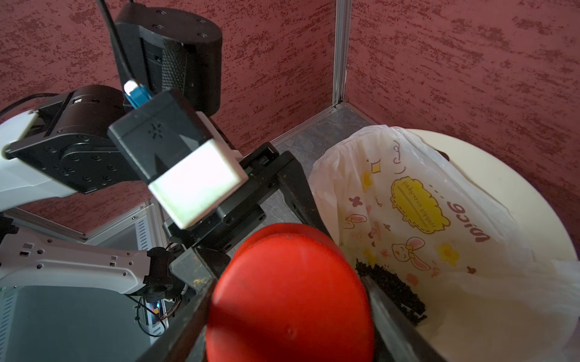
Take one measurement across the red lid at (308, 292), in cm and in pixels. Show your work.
Actual size ≈ 5.9 cm
Edge pixels: (213, 292), (365, 292)
Apparent size = 365 − 213 = 152 px
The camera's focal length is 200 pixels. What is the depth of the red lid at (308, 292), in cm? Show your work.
Depth = focal length × actual size / apparent size = 200 × 5.9 / 152 = 7.8 cm
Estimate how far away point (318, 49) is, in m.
0.677
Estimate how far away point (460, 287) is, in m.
0.304
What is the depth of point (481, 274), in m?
0.287
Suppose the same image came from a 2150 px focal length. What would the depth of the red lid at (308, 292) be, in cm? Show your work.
Depth = focal length × actual size / apparent size = 2150 × 5.9 / 152 = 83.5 cm
